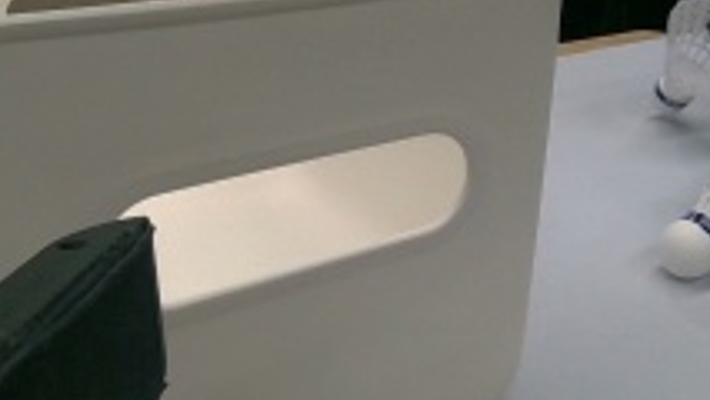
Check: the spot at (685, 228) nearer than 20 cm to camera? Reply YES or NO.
NO.
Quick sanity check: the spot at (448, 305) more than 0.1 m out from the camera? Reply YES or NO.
YES.
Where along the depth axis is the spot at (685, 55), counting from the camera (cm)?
Approx. 45.3 cm.
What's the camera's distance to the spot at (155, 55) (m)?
Approx. 0.132 m.
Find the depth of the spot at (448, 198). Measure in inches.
Approx. 11.1 in.
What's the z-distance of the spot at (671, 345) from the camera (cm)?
Approx. 27.0 cm.
